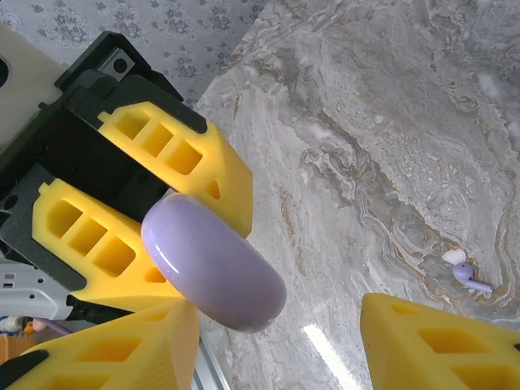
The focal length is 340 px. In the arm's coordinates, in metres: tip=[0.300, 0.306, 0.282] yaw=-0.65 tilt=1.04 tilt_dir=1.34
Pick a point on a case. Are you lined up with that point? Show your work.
Case: pixel (214, 261)
Going straight down, the gripper lands at: (279, 311)
Offset right in the picture: about -0.004 m
Offset up in the picture: about 0.011 m
Picture right, in the arm's axes = (cos(yaw), sin(yaw)) = (cos(-0.65), sin(-0.65)) = (0.796, -0.605)
Picture up, in the arm's axes = (-sin(yaw), cos(yaw)) = (0.605, 0.796)
Move = offset right * picture right + offset up * picture up = -0.004 * (0.796, -0.605) + 0.011 * (0.605, 0.796) = (0.003, 0.011) m
Goal = tip + move = (0.300, 0.306) + (0.003, 0.011) = (0.303, 0.317) m
Length of the move = sqrt(0.003^2 + 0.011^2) = 0.011 m
Lined up (within 0.02 m)? 0.011 < 0.02, so yes
